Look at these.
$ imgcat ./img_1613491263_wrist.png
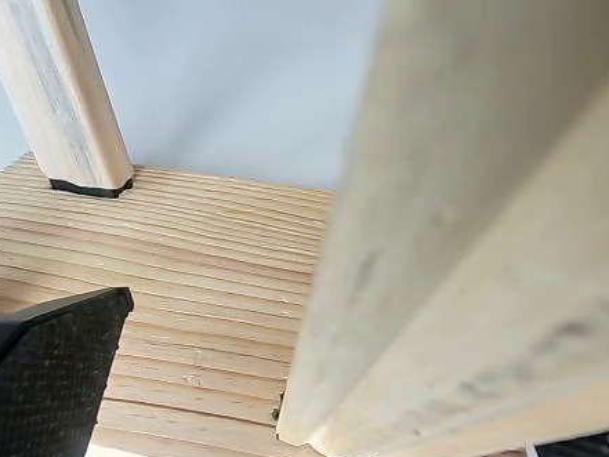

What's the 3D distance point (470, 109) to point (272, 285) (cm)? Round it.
13

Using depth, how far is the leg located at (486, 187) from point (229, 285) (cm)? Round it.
13

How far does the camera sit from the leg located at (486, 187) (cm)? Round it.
4

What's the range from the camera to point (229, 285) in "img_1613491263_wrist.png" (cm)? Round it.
16

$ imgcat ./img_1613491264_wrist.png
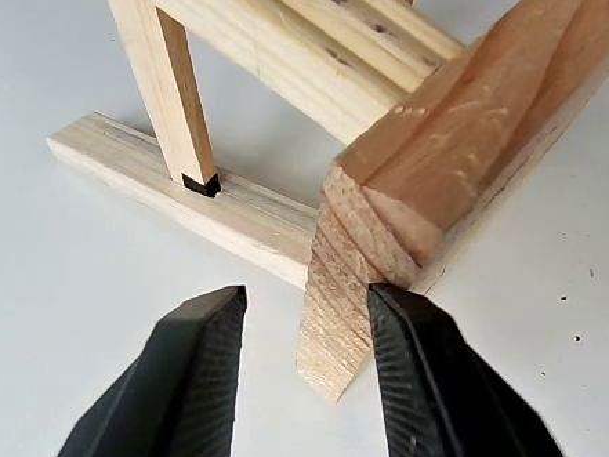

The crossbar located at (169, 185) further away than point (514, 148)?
Yes.

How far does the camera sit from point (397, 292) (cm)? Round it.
9

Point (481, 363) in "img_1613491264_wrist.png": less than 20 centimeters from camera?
Yes.

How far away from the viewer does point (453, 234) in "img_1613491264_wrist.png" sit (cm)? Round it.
8

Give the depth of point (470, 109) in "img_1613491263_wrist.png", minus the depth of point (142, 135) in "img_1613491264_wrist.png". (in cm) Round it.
-23

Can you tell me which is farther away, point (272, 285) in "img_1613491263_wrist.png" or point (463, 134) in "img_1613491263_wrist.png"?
point (272, 285) in "img_1613491263_wrist.png"

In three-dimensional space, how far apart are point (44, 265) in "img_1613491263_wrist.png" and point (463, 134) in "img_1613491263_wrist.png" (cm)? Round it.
18

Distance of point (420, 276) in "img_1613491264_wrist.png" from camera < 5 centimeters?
No.

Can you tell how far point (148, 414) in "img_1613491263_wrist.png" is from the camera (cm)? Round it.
12

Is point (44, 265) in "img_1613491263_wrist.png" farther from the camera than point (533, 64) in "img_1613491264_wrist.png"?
Yes.

